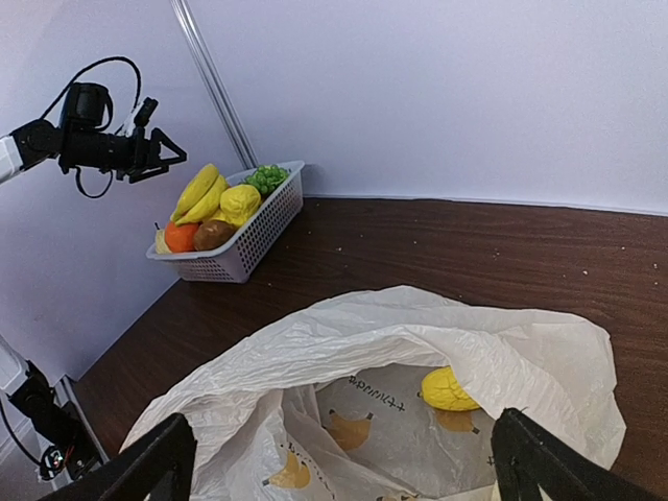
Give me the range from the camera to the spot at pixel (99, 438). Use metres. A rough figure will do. 0.42 m
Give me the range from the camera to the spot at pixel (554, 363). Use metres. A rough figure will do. 0.26 m
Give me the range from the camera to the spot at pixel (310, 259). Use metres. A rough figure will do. 0.65 m
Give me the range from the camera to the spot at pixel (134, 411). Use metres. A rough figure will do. 0.46 m
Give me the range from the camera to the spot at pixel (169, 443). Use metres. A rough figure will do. 0.08 m
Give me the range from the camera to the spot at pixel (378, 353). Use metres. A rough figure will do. 0.21 m
